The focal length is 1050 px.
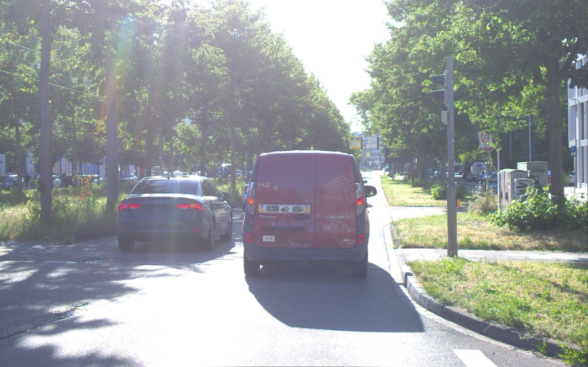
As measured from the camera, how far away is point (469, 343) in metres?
9.63

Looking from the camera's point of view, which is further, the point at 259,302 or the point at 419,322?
the point at 259,302

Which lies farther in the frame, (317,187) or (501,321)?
(317,187)

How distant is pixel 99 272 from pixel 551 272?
6.41 metres

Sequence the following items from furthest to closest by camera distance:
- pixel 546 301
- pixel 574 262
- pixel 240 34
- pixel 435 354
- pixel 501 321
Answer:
1. pixel 240 34
2. pixel 574 262
3. pixel 546 301
4. pixel 501 321
5. pixel 435 354

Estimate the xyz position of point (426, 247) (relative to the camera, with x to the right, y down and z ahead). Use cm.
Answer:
(260, 130, 2031)

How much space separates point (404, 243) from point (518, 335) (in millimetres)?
11243

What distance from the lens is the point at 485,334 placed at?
10.2m

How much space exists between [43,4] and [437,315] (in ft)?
49.2

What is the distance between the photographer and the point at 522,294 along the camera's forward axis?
39.9ft

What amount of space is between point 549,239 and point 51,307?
1219cm

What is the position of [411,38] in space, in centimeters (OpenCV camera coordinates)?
(586, -689, 5155)

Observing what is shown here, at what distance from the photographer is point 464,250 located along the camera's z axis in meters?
18.0

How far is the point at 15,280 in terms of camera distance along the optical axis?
14138 millimetres

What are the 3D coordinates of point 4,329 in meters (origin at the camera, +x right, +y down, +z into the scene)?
(-2.72, 1.40, 9.92)

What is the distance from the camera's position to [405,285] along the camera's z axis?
13983mm

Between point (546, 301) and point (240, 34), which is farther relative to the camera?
point (240, 34)

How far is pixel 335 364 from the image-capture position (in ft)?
27.6

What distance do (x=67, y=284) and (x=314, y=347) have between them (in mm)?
5259

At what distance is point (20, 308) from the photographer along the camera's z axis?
11.2 meters

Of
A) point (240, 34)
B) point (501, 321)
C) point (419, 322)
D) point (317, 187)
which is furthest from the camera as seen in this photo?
point (240, 34)

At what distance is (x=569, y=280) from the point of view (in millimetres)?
13627

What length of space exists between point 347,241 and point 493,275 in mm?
2052
